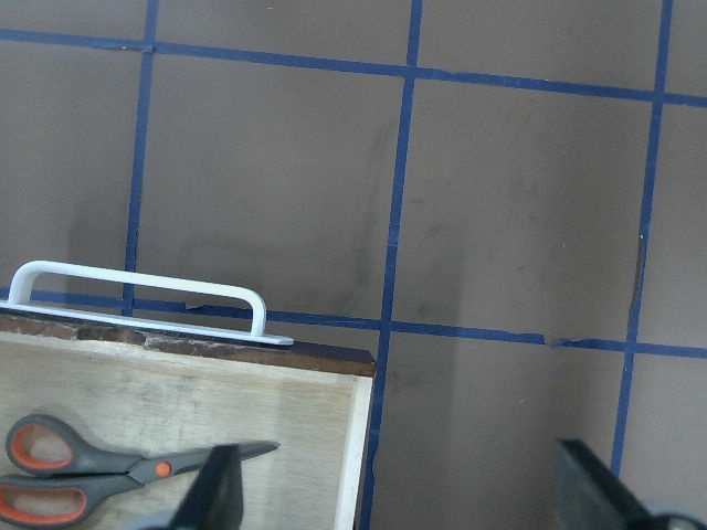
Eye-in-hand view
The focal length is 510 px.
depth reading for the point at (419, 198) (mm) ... 485
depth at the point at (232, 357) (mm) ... 306
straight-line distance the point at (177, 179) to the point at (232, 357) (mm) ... 238
